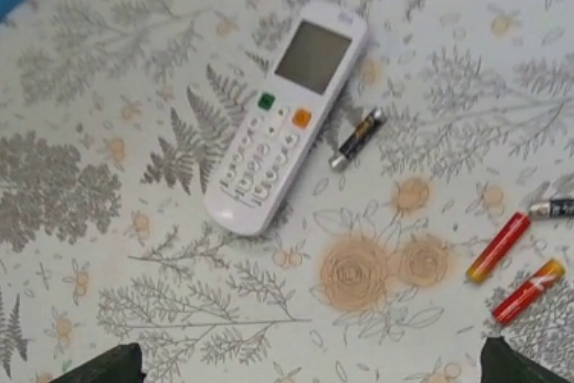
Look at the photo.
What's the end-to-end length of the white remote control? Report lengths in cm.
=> 14.3 cm
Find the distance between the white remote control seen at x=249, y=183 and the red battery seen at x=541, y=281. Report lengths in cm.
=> 17.1 cm
